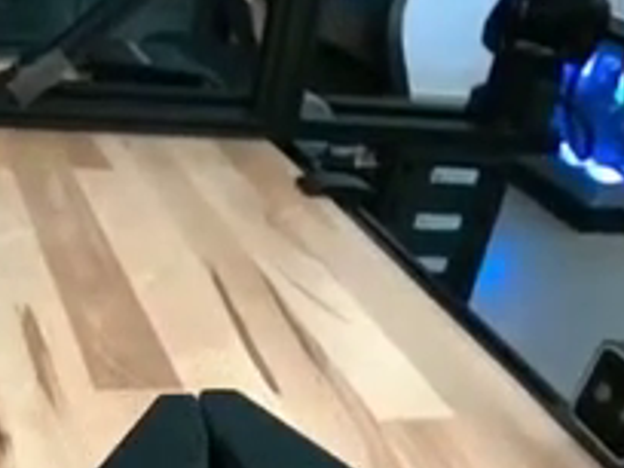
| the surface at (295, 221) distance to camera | 26.7 inches |
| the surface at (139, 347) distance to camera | 19.1 inches |
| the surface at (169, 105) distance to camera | 31.0 inches |
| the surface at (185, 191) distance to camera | 26.9 inches |
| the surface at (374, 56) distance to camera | 74.3 inches |
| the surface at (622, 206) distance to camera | 116.7 inches |
